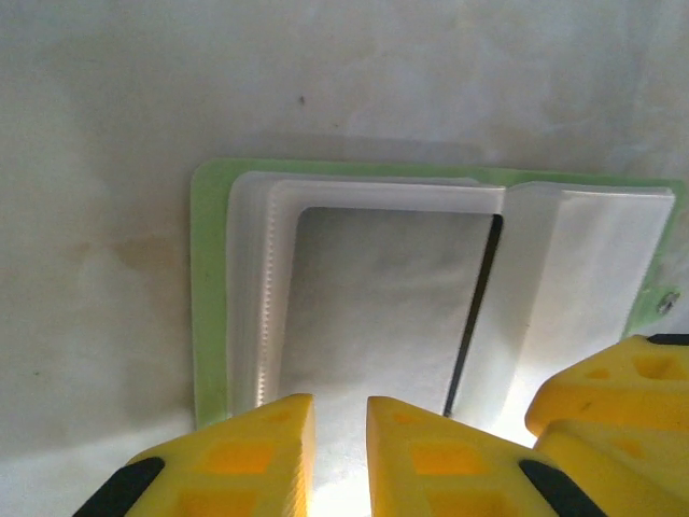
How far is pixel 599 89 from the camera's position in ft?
0.407

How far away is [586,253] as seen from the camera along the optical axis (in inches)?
5.15

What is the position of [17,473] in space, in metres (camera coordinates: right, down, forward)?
(-0.064, 0.042, 0.083)

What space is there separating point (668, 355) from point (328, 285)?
0.285 feet

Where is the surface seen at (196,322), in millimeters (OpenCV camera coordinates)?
(-30, 13, 90)

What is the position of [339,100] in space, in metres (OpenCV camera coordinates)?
(0.000, -0.033, 0.087)

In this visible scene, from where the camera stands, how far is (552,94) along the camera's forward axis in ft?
0.380

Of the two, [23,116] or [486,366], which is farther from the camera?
[486,366]

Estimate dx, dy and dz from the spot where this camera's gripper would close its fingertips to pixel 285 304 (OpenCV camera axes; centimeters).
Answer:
(-1.3, -2.5, 0.3)

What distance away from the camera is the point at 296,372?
10.6 centimetres

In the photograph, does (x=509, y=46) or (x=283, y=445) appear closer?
(x=283, y=445)

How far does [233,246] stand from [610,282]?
0.127 m

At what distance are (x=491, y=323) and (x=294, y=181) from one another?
8.2 cm

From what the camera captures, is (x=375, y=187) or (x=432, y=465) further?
(x=375, y=187)

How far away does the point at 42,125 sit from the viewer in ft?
0.216

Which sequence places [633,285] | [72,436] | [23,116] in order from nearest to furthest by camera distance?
[23,116] → [72,436] → [633,285]

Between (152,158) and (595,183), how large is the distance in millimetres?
135

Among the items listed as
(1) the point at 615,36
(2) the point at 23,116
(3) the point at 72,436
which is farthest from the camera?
(1) the point at 615,36

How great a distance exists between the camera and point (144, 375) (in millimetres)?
89

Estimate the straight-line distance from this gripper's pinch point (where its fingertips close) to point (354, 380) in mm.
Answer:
22

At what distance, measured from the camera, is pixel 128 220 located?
0.077m

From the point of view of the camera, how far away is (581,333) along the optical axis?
14.6cm

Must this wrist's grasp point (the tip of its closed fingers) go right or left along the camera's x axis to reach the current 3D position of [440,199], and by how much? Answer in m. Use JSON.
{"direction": "right", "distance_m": 0.024}

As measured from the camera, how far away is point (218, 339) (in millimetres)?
94

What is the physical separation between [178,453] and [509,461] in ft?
0.166

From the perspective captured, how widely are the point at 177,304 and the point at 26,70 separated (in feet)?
0.152

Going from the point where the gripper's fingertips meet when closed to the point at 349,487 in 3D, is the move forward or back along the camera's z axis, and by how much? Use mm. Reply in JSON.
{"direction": "forward", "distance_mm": 38}
